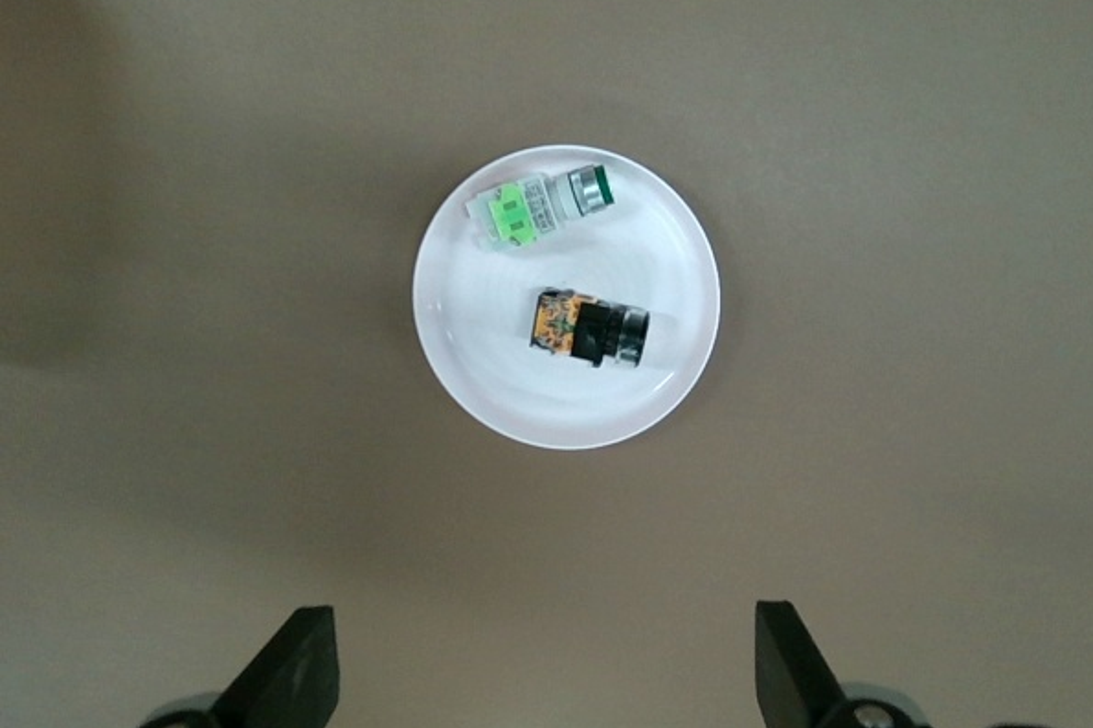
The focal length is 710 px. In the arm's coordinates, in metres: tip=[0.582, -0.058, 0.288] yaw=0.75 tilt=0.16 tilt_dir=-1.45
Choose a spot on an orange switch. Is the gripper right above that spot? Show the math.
Orange switch: pixel (588, 328)
Spot straight below the gripper: (610, 351)
Offset right in the image ≈ -0.013 m
Offset up in the image ≈ 0.014 m
Image right, in the arm's axes = (cos(yaw), sin(yaw)) = (cos(0.75), sin(0.75)) = (0.732, 0.682)
Image up, in the arm's axes = (-sin(yaw), cos(yaw)) = (-0.682, 0.732)
Move = offset right · image right + offset up · image up = -0.013 · (0.732, 0.682) + 0.014 · (-0.682, 0.732) = (-0.019, 0.001) m
Goal = tip + move = (0.582, -0.058) + (-0.019, 0.001) = (0.563, -0.057) m
Length of the move = √((-0.019)² + 0.001²) = 0.019 m
Lined up (within 0.02 m)? 0.019 < 0.02, so yes
